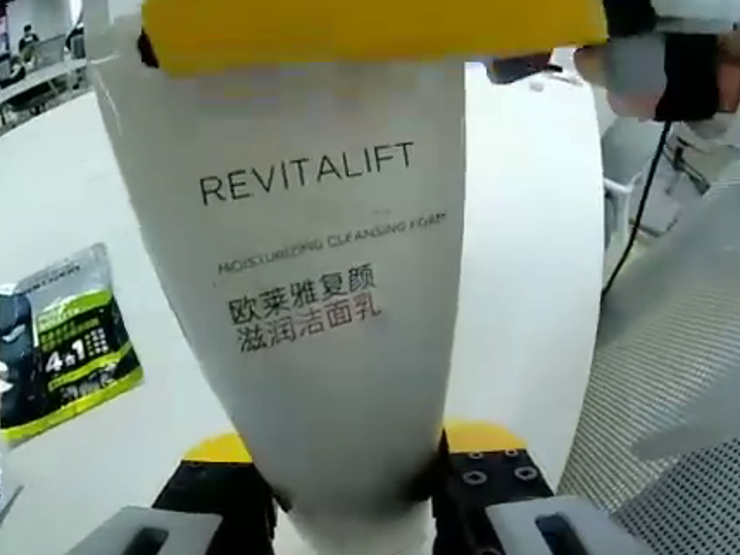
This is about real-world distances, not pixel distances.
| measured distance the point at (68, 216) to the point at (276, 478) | 38 cm |
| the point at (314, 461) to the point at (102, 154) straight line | 53 cm |
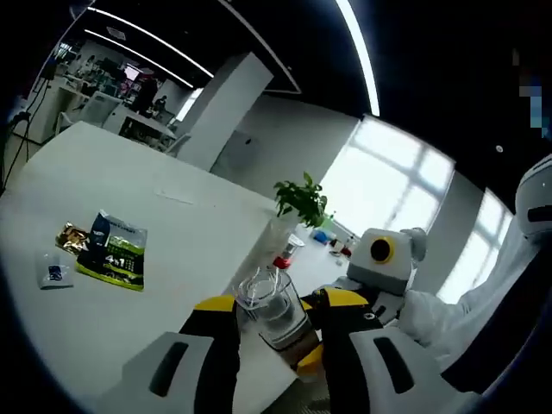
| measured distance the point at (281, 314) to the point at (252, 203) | 113 cm |
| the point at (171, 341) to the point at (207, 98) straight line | 330 cm |
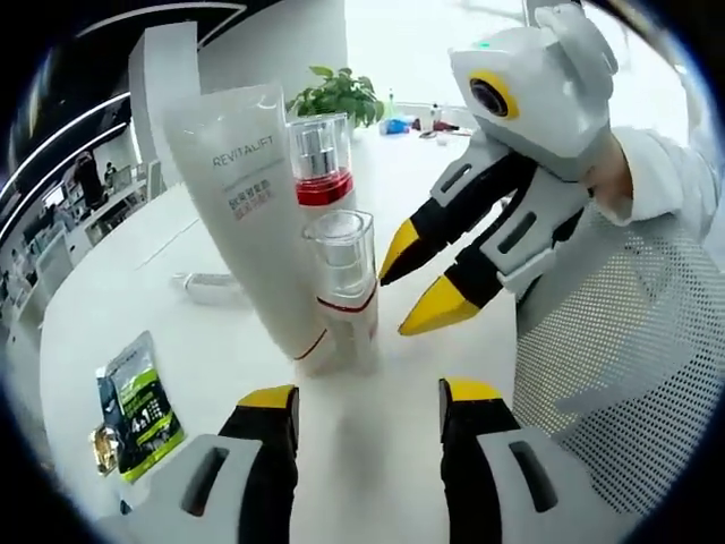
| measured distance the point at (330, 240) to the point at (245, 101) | 7 cm |
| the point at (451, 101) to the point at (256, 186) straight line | 245 cm |
